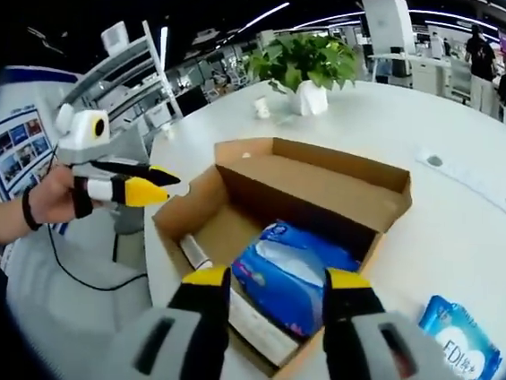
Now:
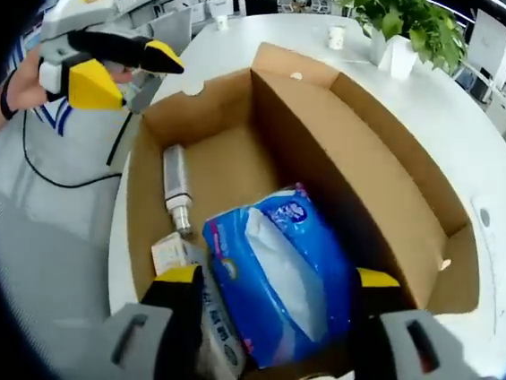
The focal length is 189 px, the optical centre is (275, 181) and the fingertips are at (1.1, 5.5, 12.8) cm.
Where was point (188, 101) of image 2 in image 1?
[183, 200]
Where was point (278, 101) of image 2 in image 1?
[243, 177]
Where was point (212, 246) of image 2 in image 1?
[241, 274]
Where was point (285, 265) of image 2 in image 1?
[291, 260]
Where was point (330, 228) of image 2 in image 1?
[307, 230]
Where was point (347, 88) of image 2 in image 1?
[285, 146]
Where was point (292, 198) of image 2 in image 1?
[276, 225]
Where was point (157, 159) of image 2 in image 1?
[178, 249]
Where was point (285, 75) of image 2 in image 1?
[239, 158]
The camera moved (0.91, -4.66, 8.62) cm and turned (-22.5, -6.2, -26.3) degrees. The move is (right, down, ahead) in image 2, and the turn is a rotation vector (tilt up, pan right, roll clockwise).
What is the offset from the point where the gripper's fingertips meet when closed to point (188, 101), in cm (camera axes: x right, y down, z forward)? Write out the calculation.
Match in image 1: (183, 200)
Lens distortion: large, but it has little effect on this depth
Without the rotation = (183, 200) rotated by (22.5, 6.2, 26.3) degrees = (219, 87)
Parallax in x = 219 - 188 = 31 px
Pixels from centre = 219 - 275 = -56 px
Depth = (focal length * move right - pixels from centre * move ahead) / parallax = (189 * 0.91 - (-56) * 8.62) / 31 = (171.99 - (-482.72)) / 31 = 654.71 / 31 = 21.1 cm
Right of the camera ≈ -11.4 cm
Down from the camera ≈ -10.3 cm
From the fingertips = (right, down, depth) - fingertips = (-11.4, -10.3, 21.1) - (1.1, 5.5, 12.8) = (-12.5, -15.8, 8.3) cm
Between the fingers? no
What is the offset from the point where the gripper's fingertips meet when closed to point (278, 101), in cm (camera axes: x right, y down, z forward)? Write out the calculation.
Match in image 1: (243, 177)
Lens distortion: too large to triangulate
Depth ≈ 17.5 cm
Right of the camera ≈ 0.2 cm
Down from the camera ≈ -7.8 cm
From the fingertips = (right, down, depth) - fingertips = (0.2, -7.8, 17.5) - (1.1, 5.5, 12.8) = (-0.9, -13.3, 4.7) cm
Between the fingers? no
